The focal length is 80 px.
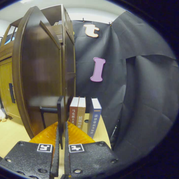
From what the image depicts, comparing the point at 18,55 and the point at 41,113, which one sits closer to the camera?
the point at 18,55

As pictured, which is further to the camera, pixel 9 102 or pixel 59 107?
pixel 9 102

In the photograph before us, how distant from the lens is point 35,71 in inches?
3.95

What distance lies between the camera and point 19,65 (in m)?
0.060

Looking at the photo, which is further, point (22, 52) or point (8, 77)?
point (8, 77)

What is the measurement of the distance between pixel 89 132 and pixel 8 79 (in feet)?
2.121

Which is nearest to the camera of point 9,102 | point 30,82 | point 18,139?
point 30,82

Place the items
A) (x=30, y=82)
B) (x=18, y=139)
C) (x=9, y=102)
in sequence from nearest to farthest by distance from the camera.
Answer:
(x=30, y=82) < (x=18, y=139) < (x=9, y=102)

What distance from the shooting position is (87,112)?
953 mm

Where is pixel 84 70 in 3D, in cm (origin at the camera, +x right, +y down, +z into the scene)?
(-4.4, -22.8, 83.8)

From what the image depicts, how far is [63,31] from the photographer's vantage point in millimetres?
268

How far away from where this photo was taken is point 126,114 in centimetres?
79.6

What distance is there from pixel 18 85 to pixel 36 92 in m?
0.044

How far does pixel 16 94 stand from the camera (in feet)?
0.215

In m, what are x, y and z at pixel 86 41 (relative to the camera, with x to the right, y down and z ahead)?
(0.018, -0.625, 0.767)

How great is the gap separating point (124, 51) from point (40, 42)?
2.958ft

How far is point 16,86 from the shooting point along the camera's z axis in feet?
0.209

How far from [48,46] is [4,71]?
0.461m

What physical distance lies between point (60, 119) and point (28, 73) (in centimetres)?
9.3

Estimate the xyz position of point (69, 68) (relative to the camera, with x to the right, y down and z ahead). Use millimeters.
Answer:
(-105, -132, 412)

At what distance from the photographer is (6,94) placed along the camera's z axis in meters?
0.321

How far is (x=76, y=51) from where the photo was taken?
30.49 inches
